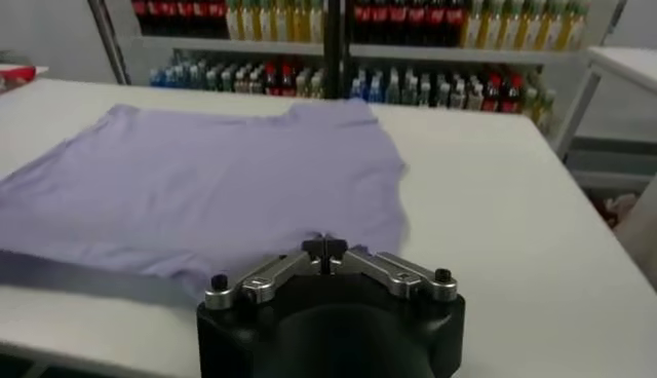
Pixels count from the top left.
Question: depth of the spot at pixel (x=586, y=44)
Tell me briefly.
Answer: 1247 mm.

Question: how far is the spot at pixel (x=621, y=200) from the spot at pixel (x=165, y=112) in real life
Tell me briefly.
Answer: Just about 1656 mm.

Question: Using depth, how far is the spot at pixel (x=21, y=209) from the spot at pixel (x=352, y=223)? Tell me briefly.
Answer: ~411 mm

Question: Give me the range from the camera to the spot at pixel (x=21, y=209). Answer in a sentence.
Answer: That's 419 mm.

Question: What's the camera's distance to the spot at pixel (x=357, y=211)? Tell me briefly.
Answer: Somewhere near 421 mm.

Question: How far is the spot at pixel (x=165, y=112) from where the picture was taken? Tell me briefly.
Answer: Depth: 659 mm.

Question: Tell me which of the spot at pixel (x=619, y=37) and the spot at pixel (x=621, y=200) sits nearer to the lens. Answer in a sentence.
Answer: It's the spot at pixel (x=621, y=200).

